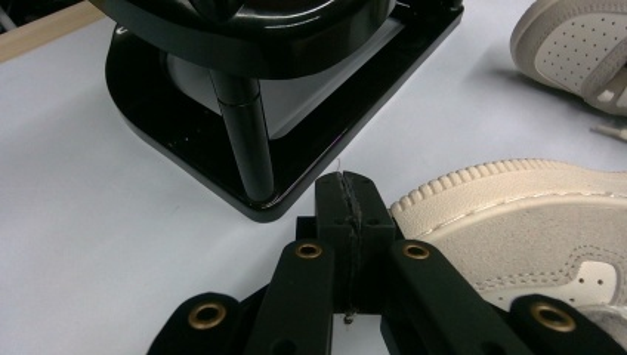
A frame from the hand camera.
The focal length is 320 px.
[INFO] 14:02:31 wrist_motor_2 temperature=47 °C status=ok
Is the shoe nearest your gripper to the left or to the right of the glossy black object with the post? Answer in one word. Right
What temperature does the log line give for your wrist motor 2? The log line gives a temperature of 47 °C.
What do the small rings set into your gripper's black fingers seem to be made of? They seem to be made of a brass-coloured metal.
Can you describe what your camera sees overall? Your black gripper jaws, closed together, reach in from the bottom of the view over a white surface. A glossy black object with a flat frame-like base and an upright post stands beyond them towards the left. On the right are pale beige and off-white shoes, one close to the gripper and another partly visible at the top corner.
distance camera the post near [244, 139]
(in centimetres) 12.9 cm
